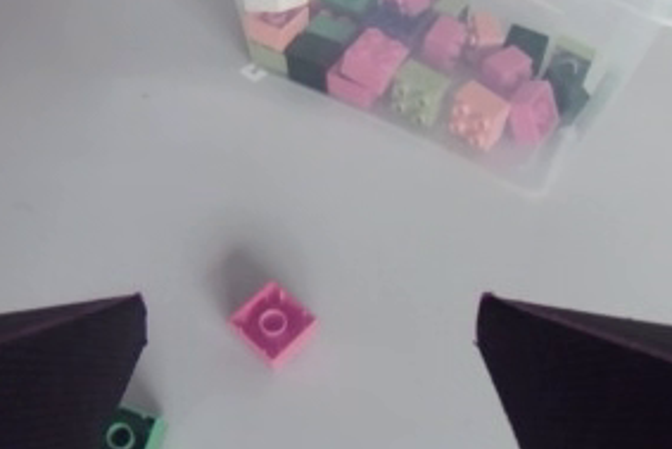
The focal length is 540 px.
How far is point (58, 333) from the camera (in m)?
0.08
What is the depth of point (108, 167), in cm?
34.0
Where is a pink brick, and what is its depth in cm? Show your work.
Location: (274, 324)
Endpoints: (253, 345), (295, 303)
Span in pixels = √((295 - 253)² + (345 - 303)²) = 59 px
Real span ≈ 2.9 cm
Depth = focal length · real span / span in pixels = 540 · 2.9 / 59 = 26.5 cm
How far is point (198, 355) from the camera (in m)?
0.26
